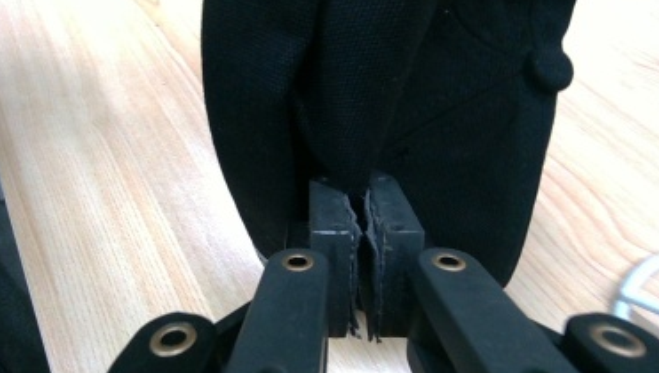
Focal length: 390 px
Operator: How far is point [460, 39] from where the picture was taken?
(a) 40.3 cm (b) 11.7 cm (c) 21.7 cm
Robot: b
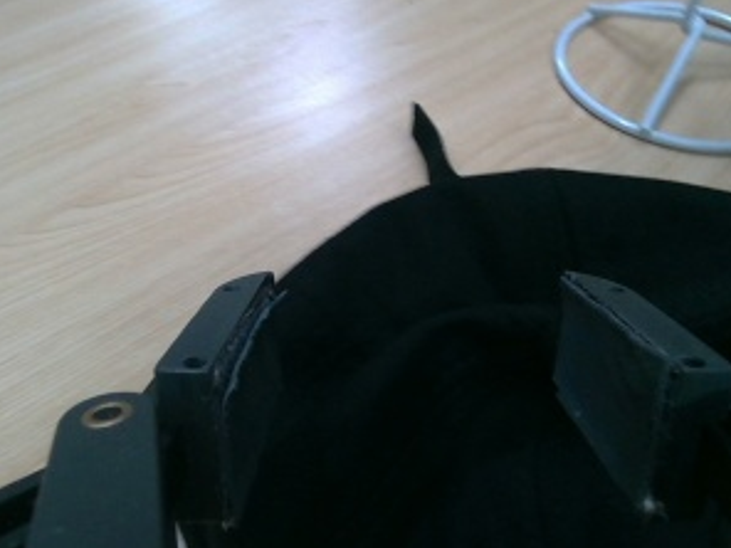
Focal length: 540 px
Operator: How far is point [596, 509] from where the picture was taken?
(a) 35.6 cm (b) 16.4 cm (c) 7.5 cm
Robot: b
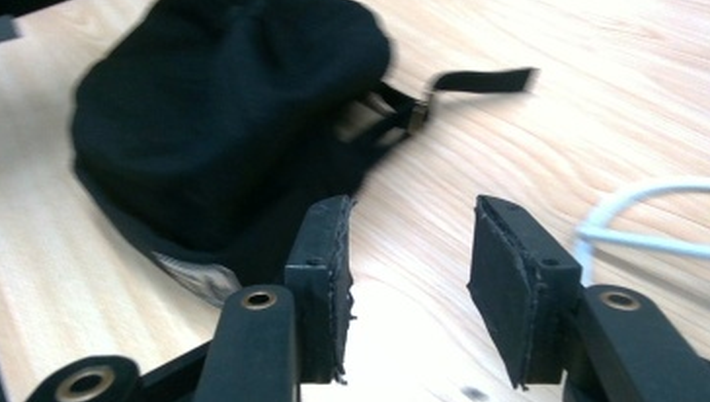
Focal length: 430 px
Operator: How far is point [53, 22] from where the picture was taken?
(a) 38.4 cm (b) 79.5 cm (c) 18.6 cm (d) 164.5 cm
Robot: a
